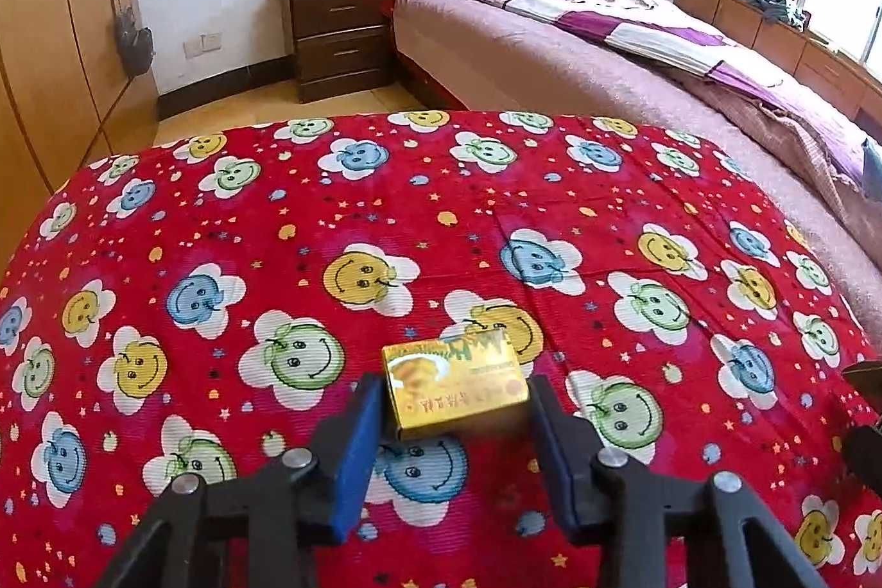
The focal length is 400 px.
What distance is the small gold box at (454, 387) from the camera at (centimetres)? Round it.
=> 11 cm
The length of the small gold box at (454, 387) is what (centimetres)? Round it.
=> 4 cm
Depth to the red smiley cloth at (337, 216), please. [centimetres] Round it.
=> 18 cm
